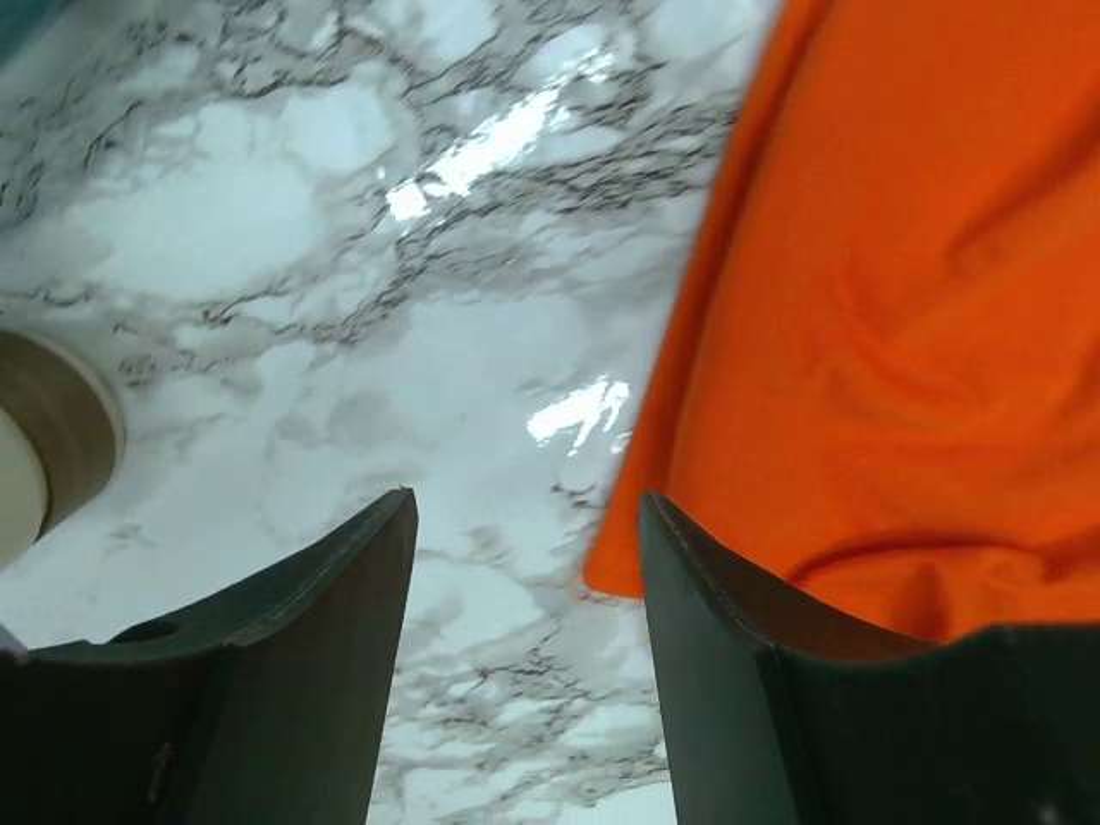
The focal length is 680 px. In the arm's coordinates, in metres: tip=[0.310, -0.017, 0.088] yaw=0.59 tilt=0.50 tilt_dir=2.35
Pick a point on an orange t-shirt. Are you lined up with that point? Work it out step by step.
Orange t-shirt: at (872, 404)
Where the gripper would land: (558, 391)
Offset right in the picture ≈ 0.097 m
Offset up in the picture ≈ 0.000 m
Picture right, in the arm's axes = (cos(yaw), sin(yaw)) = (cos(0.59), sin(0.59)) = (0.831, 0.556)
Picture up, in the arm's axes = (-sin(yaw), cos(yaw)) = (-0.556, 0.831)
Move = offset right * picture right + offset up * picture up = 0.097 * (0.831, 0.556) + 0.000 * (-0.556, 0.831) = (0.081, 0.054) m
New position = tip + move = (0.310, -0.017) + (0.081, 0.054) = (0.391, 0.037) m
Length of the move = sqrt(0.081^2 + 0.054^2) = 0.097 m
Lined up (within 0.02 m)? 0.097 >= 0.02, so no
